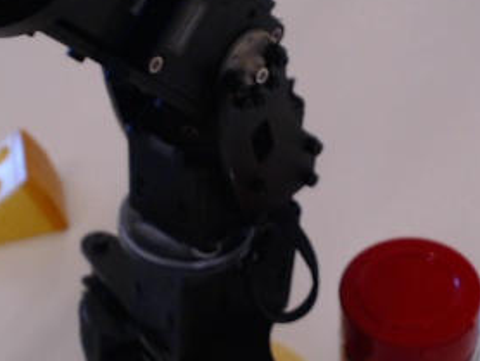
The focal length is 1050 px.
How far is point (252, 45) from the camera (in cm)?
25.2
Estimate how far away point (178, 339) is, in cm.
32.0
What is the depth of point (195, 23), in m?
0.231
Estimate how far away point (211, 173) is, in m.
0.278
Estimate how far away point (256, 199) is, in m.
0.288
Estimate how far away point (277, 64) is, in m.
0.260
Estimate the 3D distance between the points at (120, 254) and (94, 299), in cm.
1.8
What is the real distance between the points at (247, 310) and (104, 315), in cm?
5.7
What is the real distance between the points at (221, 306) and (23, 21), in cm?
14.8
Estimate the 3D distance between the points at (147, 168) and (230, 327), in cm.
6.8
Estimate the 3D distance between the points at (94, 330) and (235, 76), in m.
0.142
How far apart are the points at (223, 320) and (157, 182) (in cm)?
5.9
